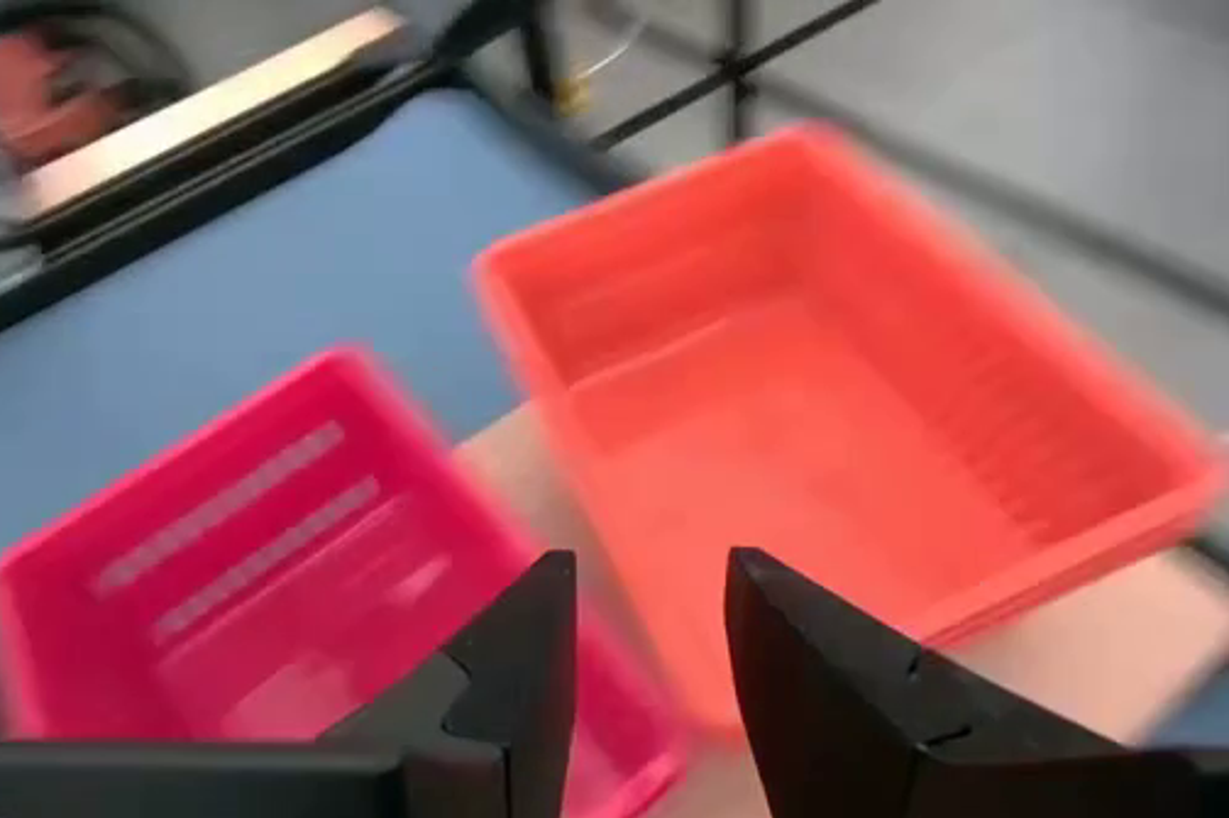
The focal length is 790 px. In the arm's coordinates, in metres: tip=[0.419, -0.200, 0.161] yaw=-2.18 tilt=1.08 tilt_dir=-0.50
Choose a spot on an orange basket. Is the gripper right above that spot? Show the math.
Orange basket: pixel (822, 394)
Where the gripper would land: (704, 810)
Error right in the image ~ 0.049 m
Error up in the image ~ 0.115 m
Image right, in the arm's axes = (cos(yaw), sin(yaw)) = (cos(-2.18), sin(-2.18)) = (-0.572, -0.820)
Image up, in the arm's axes = (-sin(yaw), cos(yaw)) = (0.820, -0.572)
Move = error right * image right + error up * image up = 0.049 * (-0.572, -0.820) + 0.115 * (0.820, -0.572) = (0.066, -0.106) m
Goal = tip + move = (0.419, -0.200) + (0.066, -0.106) = (0.485, -0.306) m
Distance to move = sqrt(0.066**2 + (-0.106)**2) = 0.125 m
Lined up (within 0.02 m)? 0.125 >= 0.02, so no
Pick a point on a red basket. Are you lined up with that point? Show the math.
Red basket: pixel (257, 582)
Where the gripper would land: (704, 810)
Error right in the image ~ -0.135 m
Error up in the image ~ 0.073 m
Image right, in the arm's axes = (cos(yaw), sin(yaw)) = (cos(-2.18), sin(-2.18)) = (-0.572, -0.820)
Image up, in the arm's axes = (-sin(yaw), cos(yaw)) = (0.820, -0.572)
Move = error right * image right + error up * image up = -0.135 * (-0.572, -0.820) + 0.073 * (0.820, -0.572) = (0.137, 0.069) m
Goal = tip + move = (0.419, -0.200) + (0.137, 0.069) = (0.556, -0.131) m
Distance to move = sqrt(0.137**2 + 0.069**2) = 0.153 m
Lined up (within 0.02 m)? 0.153 >= 0.02, so no
